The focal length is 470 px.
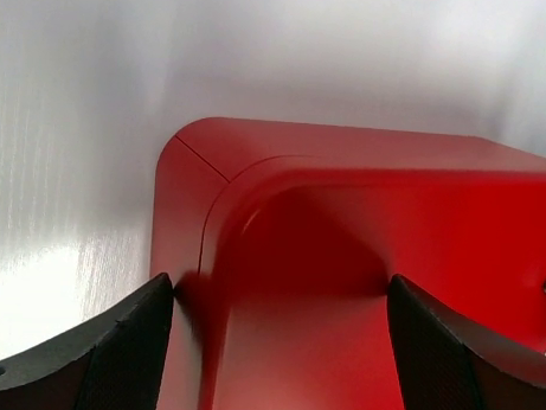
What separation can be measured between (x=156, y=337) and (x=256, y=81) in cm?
9.5

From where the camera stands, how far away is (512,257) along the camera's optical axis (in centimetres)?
16.8

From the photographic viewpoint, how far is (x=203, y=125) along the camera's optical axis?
0.519ft

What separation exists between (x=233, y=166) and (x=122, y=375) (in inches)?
2.24

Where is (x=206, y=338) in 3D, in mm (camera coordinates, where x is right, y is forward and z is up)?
(-17, 119, -34)

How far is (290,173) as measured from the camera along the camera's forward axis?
0.374ft

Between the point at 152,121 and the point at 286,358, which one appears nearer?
the point at 286,358

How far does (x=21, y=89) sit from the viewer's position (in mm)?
137

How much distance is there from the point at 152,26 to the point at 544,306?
188 millimetres

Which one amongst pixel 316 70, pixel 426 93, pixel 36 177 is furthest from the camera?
pixel 426 93

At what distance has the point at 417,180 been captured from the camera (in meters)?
0.132

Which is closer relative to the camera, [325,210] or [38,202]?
[325,210]

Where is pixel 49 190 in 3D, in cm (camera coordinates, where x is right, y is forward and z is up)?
(-7.1, 15.0, 0.5)

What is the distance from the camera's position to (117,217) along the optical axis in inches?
6.42

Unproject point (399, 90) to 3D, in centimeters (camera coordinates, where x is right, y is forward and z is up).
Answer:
(5.4, 19.9, 4.9)

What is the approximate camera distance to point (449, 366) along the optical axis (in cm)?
8.8

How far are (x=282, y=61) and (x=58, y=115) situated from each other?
77 mm

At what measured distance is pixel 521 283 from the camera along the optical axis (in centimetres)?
17.7

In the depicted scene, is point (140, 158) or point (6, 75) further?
point (140, 158)

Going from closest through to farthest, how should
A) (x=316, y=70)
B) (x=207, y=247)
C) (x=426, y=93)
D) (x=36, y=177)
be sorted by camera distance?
(x=207, y=247)
(x=36, y=177)
(x=316, y=70)
(x=426, y=93)

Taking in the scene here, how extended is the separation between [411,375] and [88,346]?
76 millimetres

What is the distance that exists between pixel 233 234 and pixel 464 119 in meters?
0.159

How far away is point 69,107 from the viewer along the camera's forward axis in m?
0.144
